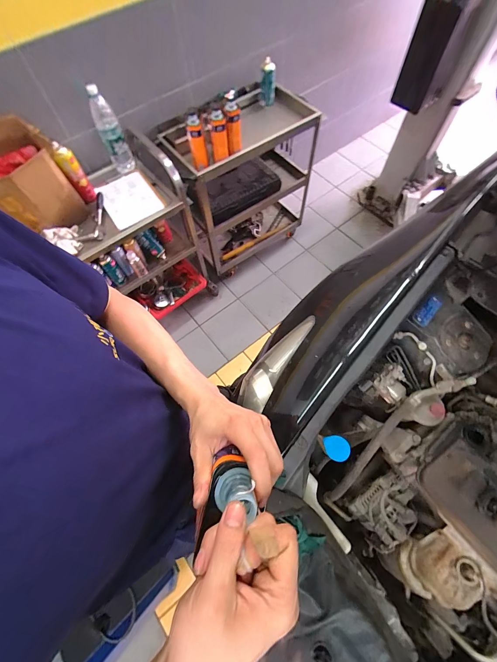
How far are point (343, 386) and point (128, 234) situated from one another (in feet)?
3.49

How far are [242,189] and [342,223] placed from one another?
0.93 meters

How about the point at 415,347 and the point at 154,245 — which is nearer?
the point at 415,347

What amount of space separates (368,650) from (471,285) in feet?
2.98

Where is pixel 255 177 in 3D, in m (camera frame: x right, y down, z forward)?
(0.040, -0.845, 1.584)

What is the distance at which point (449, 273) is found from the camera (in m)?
0.84

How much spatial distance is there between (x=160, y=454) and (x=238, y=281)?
1.70 m

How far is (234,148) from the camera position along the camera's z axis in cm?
126.0

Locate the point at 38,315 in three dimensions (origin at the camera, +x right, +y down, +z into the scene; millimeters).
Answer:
(-175, -13, 239)

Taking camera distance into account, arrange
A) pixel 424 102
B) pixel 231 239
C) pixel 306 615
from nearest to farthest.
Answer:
pixel 306 615
pixel 424 102
pixel 231 239

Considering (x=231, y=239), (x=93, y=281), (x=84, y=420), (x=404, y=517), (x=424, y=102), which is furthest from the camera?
(x=231, y=239)

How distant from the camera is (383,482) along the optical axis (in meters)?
0.79

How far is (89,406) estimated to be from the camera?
0.817 feet

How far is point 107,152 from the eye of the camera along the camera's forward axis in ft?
4.16

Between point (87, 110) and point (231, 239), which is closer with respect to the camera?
point (87, 110)

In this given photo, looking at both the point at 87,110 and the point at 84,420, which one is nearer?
the point at 84,420

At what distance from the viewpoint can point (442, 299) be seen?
828mm

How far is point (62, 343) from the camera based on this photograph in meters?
0.25

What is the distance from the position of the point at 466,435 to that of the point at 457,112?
196.1 centimetres

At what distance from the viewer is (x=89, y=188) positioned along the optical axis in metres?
1.25

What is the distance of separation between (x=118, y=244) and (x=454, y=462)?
4.546ft

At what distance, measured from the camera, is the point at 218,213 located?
1.54 meters

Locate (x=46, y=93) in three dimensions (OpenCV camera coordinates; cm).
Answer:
(-75.0, -88.5, 106.8)
